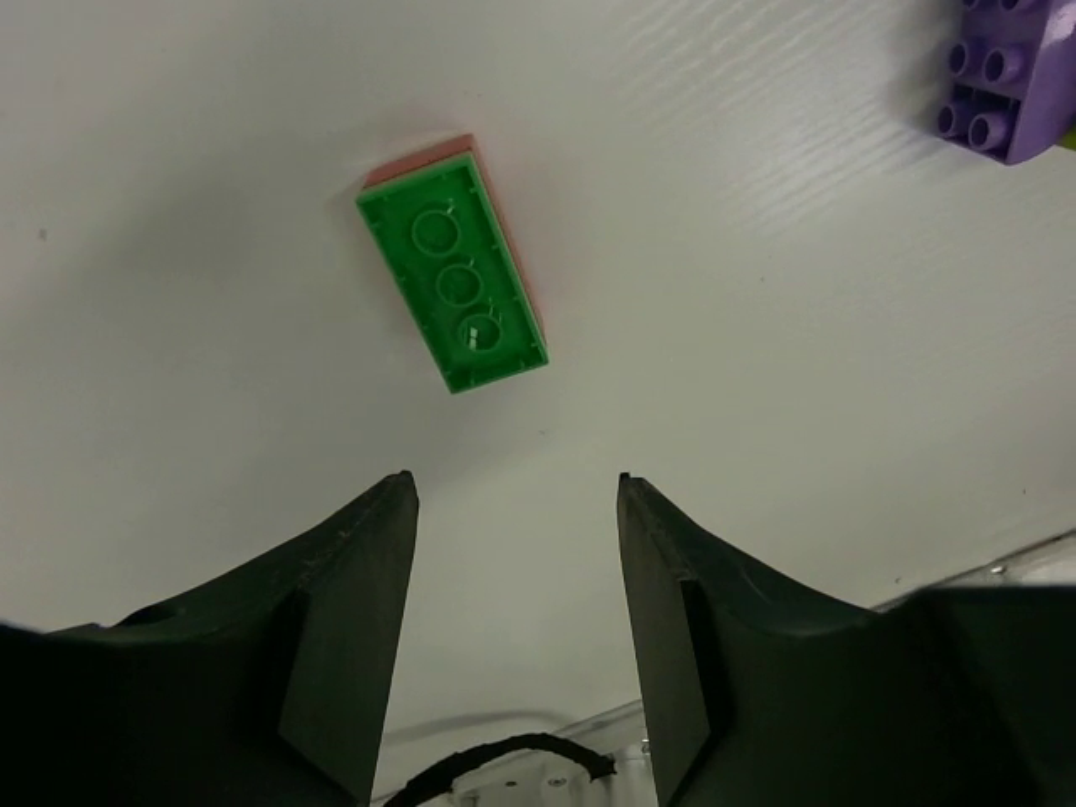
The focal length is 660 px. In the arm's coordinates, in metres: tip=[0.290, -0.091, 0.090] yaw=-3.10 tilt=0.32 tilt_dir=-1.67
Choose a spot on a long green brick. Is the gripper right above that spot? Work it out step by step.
Long green brick: pixel (431, 214)
Where the gripper would land: (511, 366)
Offset right in the picture ≈ -0.019 m
Offset up in the picture ≈ 0.045 m
Picture right, in the arm's axes = (cos(yaw), sin(yaw)) = (cos(-3.10), sin(-3.10)) = (-0.999, -0.042)
Picture up, in the arm's axes = (-sin(yaw), cos(yaw)) = (0.042, -0.999)
Move = offset right · picture right + offset up · picture up = -0.019 · (-0.999, -0.042) + 0.045 · (0.042, -0.999) = (0.021, -0.044) m
Target = tip + move = (0.290, -0.091) + (0.021, -0.044) = (0.311, -0.135) m
Length of the move = √(0.021² + (-0.044)²) = 0.049 m
Lined up (within 0.02 m)? 0.049 ≥ 0.02, so no
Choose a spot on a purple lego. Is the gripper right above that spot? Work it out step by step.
Purple lego: pixel (1011, 108)
Where the gripper would land: (511, 366)
Offset right in the picture ≈ 0.133 m
Offset up in the picture ≈ 0.069 m
Picture right, in the arm's axes = (cos(yaw), sin(yaw)) = (cos(-3.10), sin(-3.10)) = (-0.999, -0.042)
Picture up, in the arm's axes = (-sin(yaw), cos(yaw)) = (0.042, -0.999)
Move = offset right · picture right + offset up · picture up = 0.133 · (-0.999, -0.042) + 0.069 · (0.042, -0.999) = (-0.130, -0.075) m
Target = tip + move = (0.290, -0.091) + (-0.130, -0.075) = (0.160, -0.166) m
Length of the move = √((-0.130)² + (-0.075)²) = 0.150 m
Lined up (within 0.02 m)? 0.150 ≥ 0.02, so no
